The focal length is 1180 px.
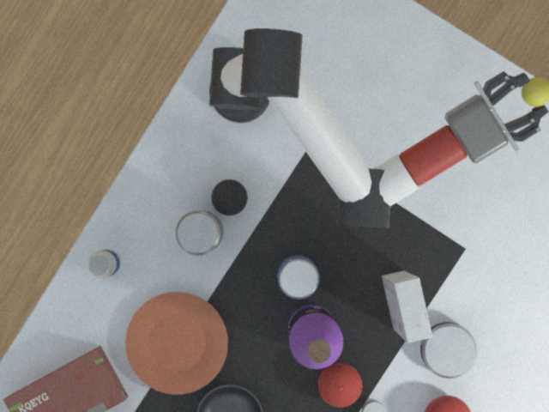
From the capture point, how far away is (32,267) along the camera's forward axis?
2683 mm

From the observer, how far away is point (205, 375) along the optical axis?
6.038 ft

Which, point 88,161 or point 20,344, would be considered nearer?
point 20,344

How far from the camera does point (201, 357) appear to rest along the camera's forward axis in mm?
1849

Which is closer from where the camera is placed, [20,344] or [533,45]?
[20,344]

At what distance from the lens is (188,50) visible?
268.5 cm

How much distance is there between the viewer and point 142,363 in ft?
6.04

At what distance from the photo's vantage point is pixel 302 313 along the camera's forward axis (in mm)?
1743

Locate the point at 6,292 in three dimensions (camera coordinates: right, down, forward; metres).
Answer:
(-0.610, 0.196, 2.682)

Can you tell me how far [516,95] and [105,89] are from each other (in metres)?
1.13

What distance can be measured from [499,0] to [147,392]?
1334 mm

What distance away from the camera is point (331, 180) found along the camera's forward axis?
1571mm

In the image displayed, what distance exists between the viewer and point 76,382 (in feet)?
5.95

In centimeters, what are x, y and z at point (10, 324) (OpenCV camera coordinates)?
(-60.0, 27.0, 268.2)

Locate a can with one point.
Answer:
(449, 350)

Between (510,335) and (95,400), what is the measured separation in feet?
2.15

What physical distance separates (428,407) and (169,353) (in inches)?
16.17

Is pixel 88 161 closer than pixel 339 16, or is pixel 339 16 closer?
pixel 339 16
